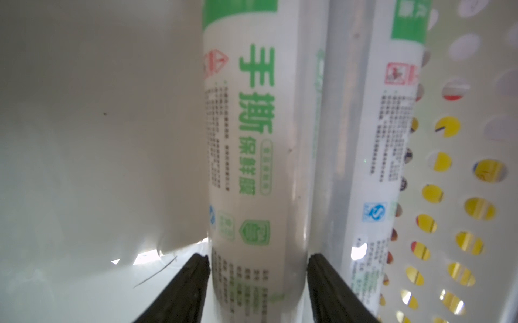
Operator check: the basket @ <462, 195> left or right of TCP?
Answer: right
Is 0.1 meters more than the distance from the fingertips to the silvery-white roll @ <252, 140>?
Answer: yes
